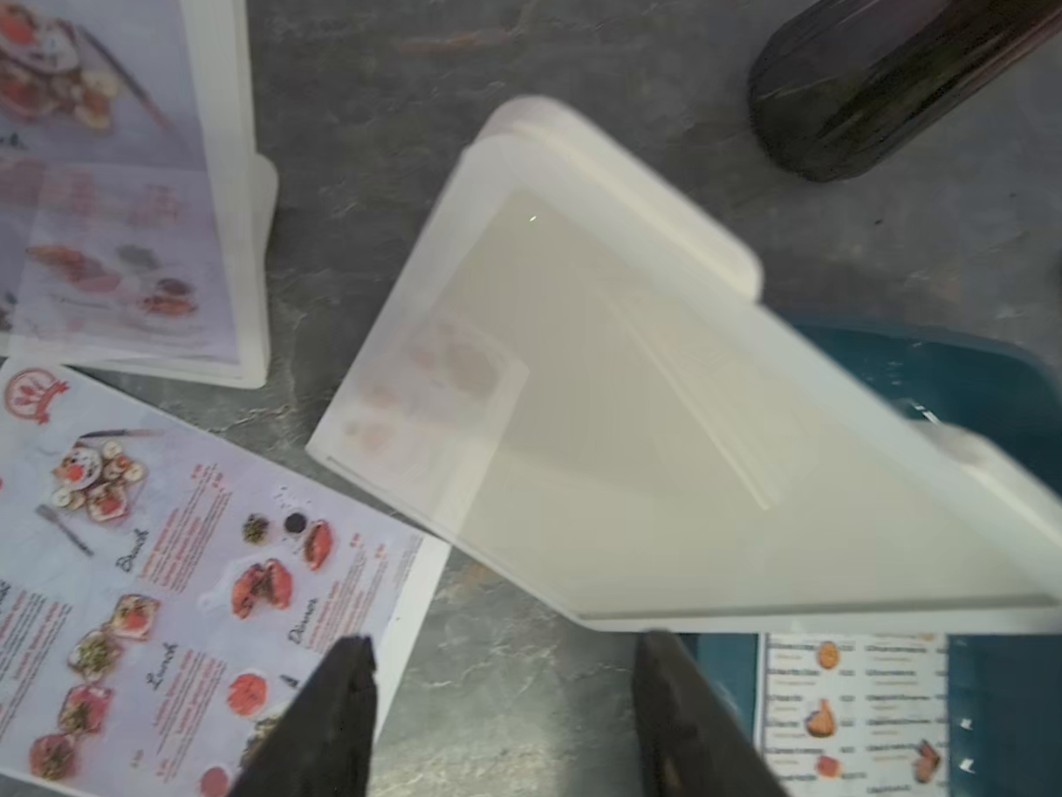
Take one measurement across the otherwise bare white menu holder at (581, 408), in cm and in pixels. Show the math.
Physical size ~ 17.2 cm
Edges: (408, 263), (998, 631)
Size in the image = sqrt((998 - 408)**2 + (631 - 263)**2) = 695 px
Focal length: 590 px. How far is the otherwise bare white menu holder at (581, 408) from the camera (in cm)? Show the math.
Distance = focal length * physical size / size in the image = 590 * 17.2 / 695 = 14.6 cm
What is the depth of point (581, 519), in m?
0.208
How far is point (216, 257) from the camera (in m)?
0.184
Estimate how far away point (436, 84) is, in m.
0.329
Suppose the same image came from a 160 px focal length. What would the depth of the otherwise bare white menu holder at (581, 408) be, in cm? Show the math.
Distance = focal length * physical size / size in the image = 160 * 17.2 / 695 = 4.0 cm
